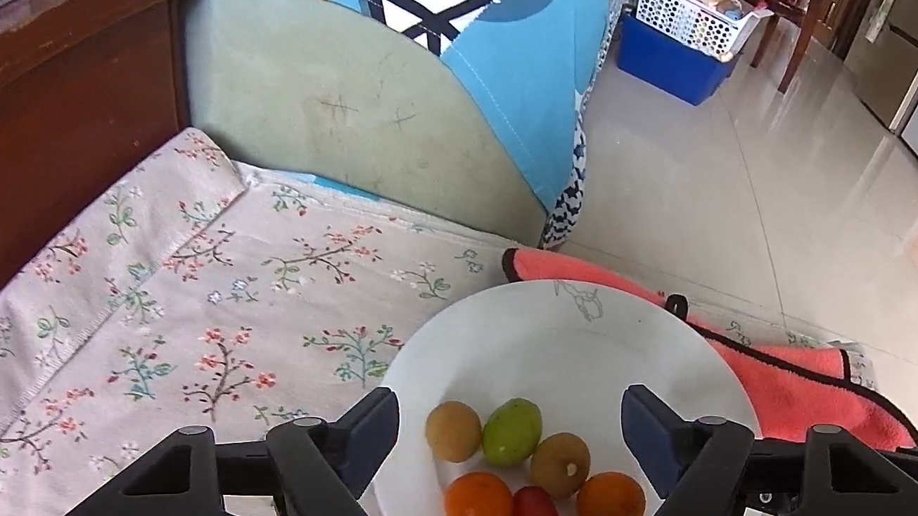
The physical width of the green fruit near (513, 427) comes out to 2.8 cm.
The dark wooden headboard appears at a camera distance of 23.4 cm.
